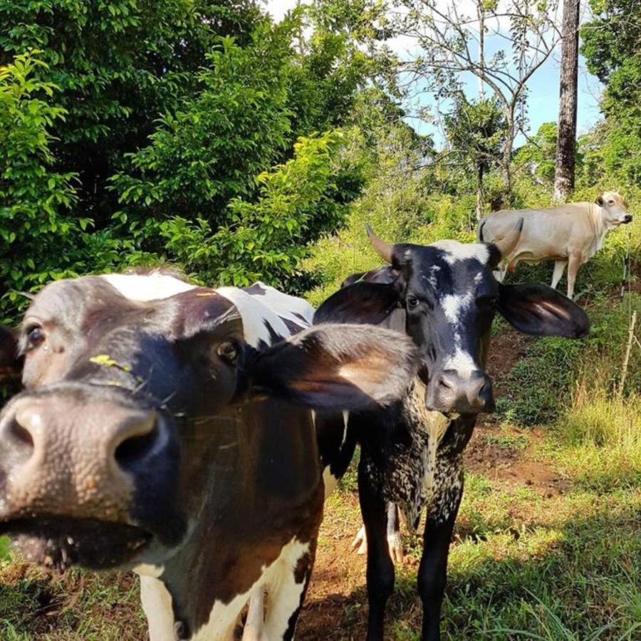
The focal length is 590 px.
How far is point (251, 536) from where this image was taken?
2.01m

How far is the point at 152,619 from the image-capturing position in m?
2.14

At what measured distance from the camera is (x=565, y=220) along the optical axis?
28.7 feet

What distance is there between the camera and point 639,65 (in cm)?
1461

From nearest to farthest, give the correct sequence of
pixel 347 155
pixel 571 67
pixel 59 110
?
1. pixel 59 110
2. pixel 571 67
3. pixel 347 155

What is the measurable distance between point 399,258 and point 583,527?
229cm

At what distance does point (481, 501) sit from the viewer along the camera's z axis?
4449mm

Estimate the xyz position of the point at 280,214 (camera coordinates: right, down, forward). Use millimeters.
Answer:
(-325, -854, 4777)

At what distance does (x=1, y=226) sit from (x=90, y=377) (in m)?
2.96

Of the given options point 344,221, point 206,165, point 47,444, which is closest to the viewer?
point 47,444

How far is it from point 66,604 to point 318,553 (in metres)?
1.50

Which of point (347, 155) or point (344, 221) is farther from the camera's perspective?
point (347, 155)

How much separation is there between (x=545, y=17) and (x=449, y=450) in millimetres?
10849

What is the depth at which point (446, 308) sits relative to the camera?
8.67 feet

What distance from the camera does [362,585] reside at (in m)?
3.46

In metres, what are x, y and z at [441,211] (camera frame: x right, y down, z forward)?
(3.13, -2.80, 15.25)

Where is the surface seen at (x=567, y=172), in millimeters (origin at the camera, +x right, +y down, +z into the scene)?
(4505, -2698, 10797)

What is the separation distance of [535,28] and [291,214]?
29.4 ft

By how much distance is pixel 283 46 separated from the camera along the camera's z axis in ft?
18.9

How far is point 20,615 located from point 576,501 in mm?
3649

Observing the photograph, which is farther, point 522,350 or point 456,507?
point 522,350

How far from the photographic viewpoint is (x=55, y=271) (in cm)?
394

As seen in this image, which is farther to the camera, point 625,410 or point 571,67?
point 571,67
